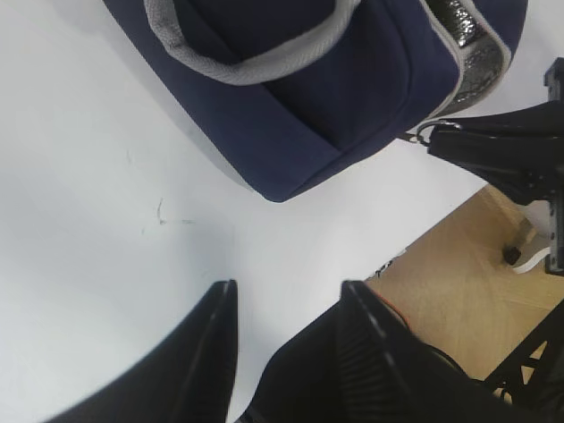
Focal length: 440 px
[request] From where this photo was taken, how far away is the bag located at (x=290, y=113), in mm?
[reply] Approx. 244 mm.
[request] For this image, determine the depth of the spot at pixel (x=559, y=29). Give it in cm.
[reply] Approx. 52.1 cm.
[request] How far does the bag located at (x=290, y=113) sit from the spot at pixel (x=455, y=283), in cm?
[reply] Approx. 131.8 cm.
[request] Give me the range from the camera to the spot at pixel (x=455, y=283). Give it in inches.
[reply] Approx. 55.6 in.
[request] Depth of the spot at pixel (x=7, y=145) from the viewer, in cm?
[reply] Approx. 31.9 cm.
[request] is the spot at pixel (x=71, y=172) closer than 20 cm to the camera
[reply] No.
